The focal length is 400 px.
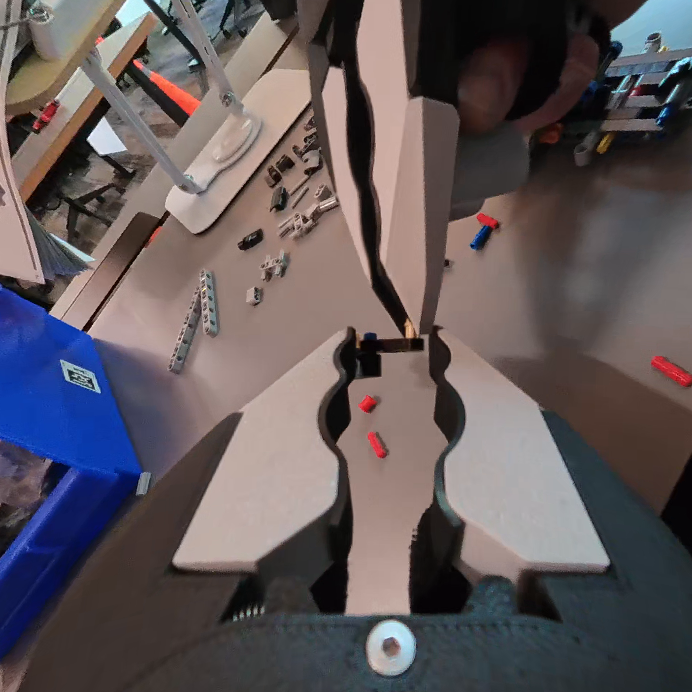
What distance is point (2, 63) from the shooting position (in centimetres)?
31.5

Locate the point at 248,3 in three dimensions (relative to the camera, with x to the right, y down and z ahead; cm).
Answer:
(-82.2, -303.3, 395.4)

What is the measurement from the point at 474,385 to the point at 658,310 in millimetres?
118

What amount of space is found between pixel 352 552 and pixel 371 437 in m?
0.057

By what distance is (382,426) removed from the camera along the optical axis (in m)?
0.213

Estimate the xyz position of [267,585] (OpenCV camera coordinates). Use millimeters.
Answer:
(-12, 39, 62)

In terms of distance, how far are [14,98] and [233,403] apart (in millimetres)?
265

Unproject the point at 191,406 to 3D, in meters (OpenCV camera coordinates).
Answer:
(-0.119, 0.051, 0.329)

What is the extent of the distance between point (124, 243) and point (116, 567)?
619 mm

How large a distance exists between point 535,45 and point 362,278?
173mm

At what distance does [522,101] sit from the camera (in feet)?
0.421

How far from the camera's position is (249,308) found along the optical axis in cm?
34.4

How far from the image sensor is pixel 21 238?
0.361 metres

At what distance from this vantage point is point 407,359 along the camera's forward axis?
0.223 m

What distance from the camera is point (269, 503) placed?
0.072 metres

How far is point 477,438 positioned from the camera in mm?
82

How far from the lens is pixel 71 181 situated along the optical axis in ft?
14.501
